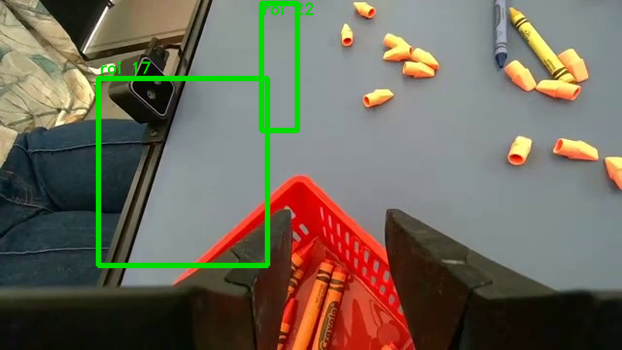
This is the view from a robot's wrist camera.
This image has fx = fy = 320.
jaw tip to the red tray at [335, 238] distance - 8.0 cm.
